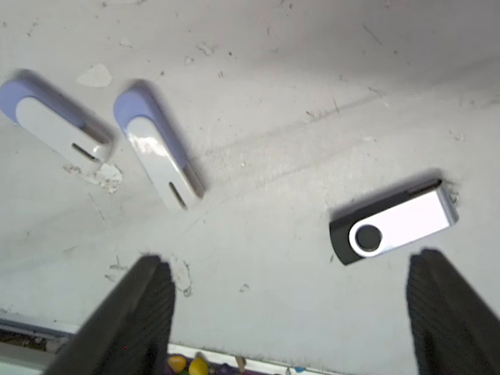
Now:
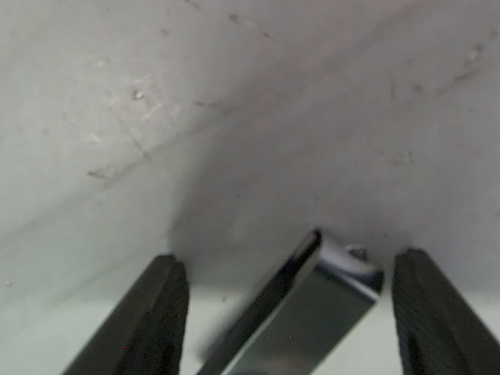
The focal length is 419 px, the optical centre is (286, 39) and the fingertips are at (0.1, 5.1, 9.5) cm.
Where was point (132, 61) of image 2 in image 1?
[343, 61]
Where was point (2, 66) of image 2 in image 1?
[286, 52]
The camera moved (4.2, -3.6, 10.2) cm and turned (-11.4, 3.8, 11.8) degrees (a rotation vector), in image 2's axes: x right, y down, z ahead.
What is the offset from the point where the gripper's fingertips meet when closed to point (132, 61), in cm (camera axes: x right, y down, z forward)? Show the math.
In image 1: (343, 61)
Lens distortion: small
With the camera's turn undone = (343, 61) rotated by (11.4, -3.8, -11.8) degrees = (310, -32)
Disparity in x = 310 − 132 = 178 px
Pixels from centre = 310 − 286 = 24 px
Depth = (focal length × move right − pixels from centre × move ahead) / disparity = (419 × 4.2 − 24 × 10.2) / 178 = (1759.8 − 244.8) / 178 = 1515 / 178 = 8.5 cm
Right of the camera = (x − centre x) × depth / focal length = (132 − 286) × 8.5 / 419 = -3.1 cm
Down from the camera = (y − centre y) × depth / focal length = (61 − 39) × 8.5 / 419 = 0.4 cm
From the fingertips = (right, down, depth) − fingertips = (-3.1, 0.4, 8.5) − (0.1, 5.1, 9.5) = (-3.2, -4.7, -1.0) cm
Would the fingertips close on that exact spot? no
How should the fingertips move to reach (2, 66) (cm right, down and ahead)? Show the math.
In image 1: (286, 52)
Lens distortion: small
With the camera's turn undone = (286, 52) rotated by (11.4, -3.8, -11.8) degrees = (252, -29)
Disparity in x = 252 − 2 = 250 px
Pixels from centre = 252 − 286 = -34 px
Depth = (focal length × move right − pixels from centre × move ahead) / disparity = (419 × 4.2 − (-34) × 10.2) / 250 = (1759.8 − (-346.8)) / 250 = 2106.6 / 250 = 8.4 cm
Right of the camera = (x − centre x) × depth / focal length = (2 − 286) × 8.4 / 419 = -5.7 cm
Down from the camera = (y − centre y) × depth / focal length = (66 − 39) × 8.4 / 419 = 0.5 cm
From the fingertips = (right, down, depth) − fingertips = (-5.7, 0.5, 8.4) − (0.1, 5.1, 9.5) = (-5.8, -4.6, -1.1) cm
Would the fingertips close on that exact spot? no
